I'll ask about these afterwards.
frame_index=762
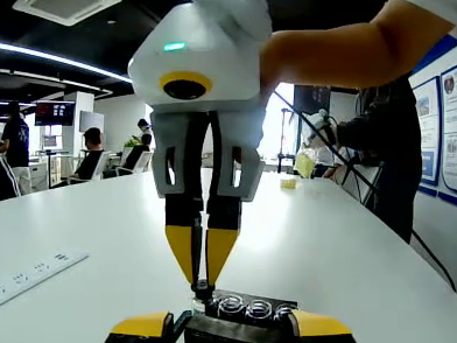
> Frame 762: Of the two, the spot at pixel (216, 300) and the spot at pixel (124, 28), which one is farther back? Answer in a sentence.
That would be the spot at pixel (124, 28).
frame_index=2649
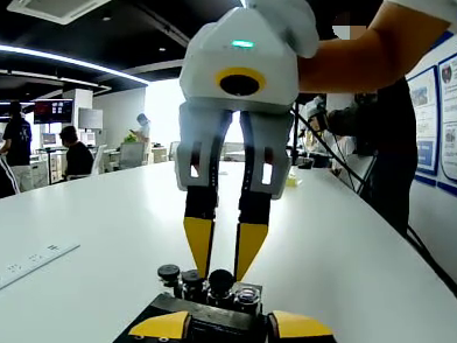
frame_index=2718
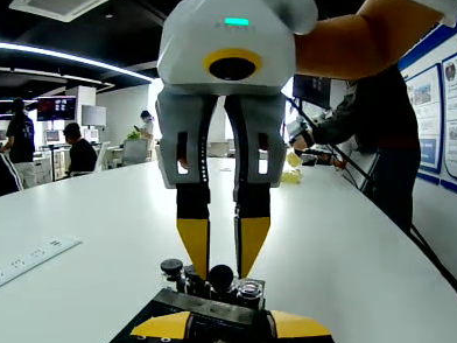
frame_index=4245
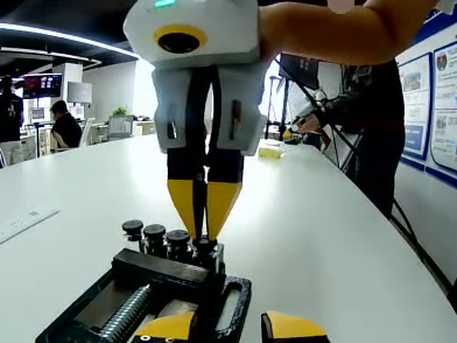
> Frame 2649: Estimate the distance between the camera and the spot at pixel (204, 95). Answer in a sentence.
That's 0.16 m.
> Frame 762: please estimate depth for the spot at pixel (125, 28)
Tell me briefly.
About 3.30 m.
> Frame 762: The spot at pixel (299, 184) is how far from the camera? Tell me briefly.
1.18 m or so.
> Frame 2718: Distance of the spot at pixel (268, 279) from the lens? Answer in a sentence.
The spot at pixel (268, 279) sits about 0.27 m away.
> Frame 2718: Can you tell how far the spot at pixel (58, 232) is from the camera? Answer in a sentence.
It's about 0.37 m away.
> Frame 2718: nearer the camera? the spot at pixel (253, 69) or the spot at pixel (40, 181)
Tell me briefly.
the spot at pixel (253, 69)
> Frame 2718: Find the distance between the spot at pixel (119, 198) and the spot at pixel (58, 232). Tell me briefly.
Roughly 0.25 m in a straight line.
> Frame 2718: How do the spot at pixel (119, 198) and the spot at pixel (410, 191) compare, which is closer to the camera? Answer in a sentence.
That would be the spot at pixel (119, 198).
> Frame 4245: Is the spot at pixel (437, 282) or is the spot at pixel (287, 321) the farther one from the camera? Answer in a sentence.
The more distant is the spot at pixel (437, 282).
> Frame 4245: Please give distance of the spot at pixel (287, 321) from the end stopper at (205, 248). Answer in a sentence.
The distance is about 0.10 m.
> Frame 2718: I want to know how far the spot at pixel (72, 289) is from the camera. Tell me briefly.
Roughly 0.21 m from the viewpoint.
